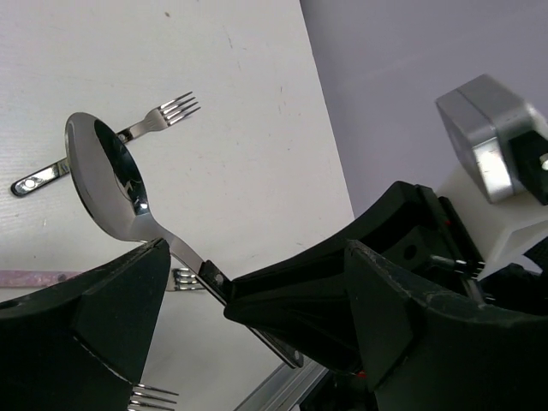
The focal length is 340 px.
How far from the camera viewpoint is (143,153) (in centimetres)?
35.3

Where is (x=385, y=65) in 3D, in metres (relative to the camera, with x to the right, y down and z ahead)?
(0.247, -0.299, 0.697)

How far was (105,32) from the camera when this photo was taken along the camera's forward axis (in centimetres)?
34.3

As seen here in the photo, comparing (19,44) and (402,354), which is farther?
(19,44)

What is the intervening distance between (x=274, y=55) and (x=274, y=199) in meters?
0.267

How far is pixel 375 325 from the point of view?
104 millimetres

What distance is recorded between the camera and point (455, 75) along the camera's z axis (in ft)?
2.059

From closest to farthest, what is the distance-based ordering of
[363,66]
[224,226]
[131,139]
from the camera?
[131,139] < [224,226] < [363,66]

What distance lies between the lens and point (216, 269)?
0.195 metres

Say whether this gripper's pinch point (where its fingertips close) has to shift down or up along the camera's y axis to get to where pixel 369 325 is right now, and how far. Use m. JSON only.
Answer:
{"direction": "down", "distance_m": 0.022}

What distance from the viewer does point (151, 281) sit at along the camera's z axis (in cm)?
12.6

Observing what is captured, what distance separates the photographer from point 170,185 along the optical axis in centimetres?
37.4

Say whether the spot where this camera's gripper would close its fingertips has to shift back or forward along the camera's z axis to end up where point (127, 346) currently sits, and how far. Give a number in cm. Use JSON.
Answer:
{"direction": "back", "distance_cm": 4.4}

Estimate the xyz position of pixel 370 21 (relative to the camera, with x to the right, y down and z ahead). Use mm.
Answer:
(216, -393, 700)

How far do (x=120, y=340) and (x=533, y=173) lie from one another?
0.503 ft

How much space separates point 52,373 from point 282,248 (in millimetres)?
451

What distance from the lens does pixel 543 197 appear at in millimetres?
127

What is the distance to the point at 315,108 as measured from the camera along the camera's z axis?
0.681 meters

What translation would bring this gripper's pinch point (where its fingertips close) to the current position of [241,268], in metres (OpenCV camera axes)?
(-0.029, 0.061, 0.287)

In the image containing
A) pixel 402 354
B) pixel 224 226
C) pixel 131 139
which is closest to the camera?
pixel 402 354

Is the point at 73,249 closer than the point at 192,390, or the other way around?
the point at 73,249

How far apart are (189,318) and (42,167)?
20.4cm

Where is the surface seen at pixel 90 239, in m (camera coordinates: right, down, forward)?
(-0.157, 0.027, 0.296)

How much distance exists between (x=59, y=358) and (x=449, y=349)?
0.261ft

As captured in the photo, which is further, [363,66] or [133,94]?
[363,66]

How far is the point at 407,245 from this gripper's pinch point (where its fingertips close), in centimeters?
6.9

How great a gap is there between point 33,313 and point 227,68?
1.559ft
